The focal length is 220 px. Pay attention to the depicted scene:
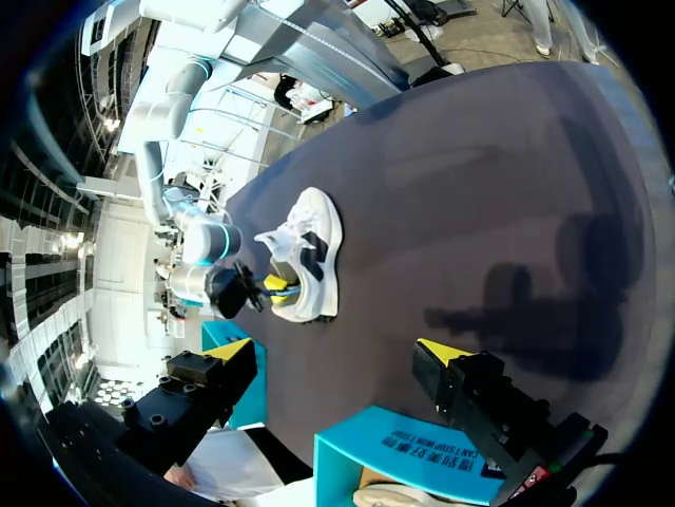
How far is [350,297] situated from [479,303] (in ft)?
0.785

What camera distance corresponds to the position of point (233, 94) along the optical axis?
97.53 inches

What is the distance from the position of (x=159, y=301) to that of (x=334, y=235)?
703.3cm

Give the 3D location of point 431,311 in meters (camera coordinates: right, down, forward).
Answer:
(0.145, 0.079, 0.308)

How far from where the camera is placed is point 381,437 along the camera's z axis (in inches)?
9.48

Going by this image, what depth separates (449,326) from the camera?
28.4cm

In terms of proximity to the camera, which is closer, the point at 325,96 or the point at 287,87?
the point at 325,96

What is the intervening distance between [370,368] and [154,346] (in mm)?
7539

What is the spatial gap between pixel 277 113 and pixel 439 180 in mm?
3493

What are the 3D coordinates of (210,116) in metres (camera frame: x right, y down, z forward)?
(-2.087, -2.357, 2.727)

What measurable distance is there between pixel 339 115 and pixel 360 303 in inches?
77.55

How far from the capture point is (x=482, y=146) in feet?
0.872

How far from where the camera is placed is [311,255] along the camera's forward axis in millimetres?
424

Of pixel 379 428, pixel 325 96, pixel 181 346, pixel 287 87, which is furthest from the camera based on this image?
pixel 181 346

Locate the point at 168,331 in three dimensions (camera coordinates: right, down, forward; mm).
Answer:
(-5059, 2192, 5079)

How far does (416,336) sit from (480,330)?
10.4 cm

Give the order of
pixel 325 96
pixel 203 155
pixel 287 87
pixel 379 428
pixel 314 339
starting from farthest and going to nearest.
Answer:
pixel 203 155, pixel 287 87, pixel 325 96, pixel 314 339, pixel 379 428

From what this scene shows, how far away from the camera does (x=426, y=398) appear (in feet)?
0.928

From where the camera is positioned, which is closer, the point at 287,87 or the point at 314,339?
the point at 314,339

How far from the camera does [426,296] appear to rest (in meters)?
0.318

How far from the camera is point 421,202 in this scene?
1.122 feet

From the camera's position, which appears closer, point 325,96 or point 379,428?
point 379,428

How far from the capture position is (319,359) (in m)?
0.465
